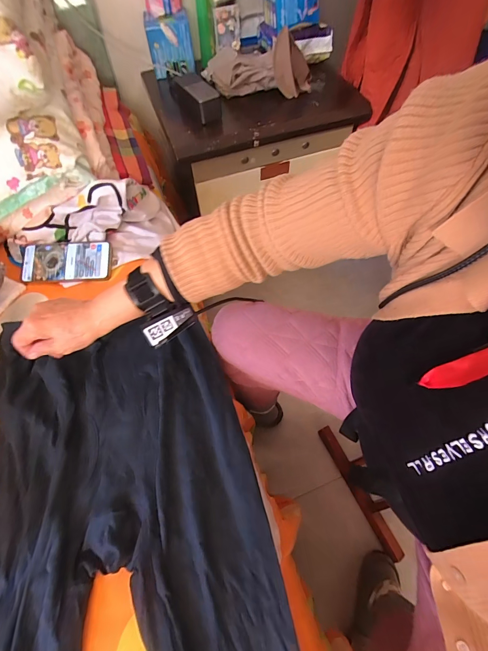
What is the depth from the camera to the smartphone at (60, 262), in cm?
57.0
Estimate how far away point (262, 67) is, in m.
0.749
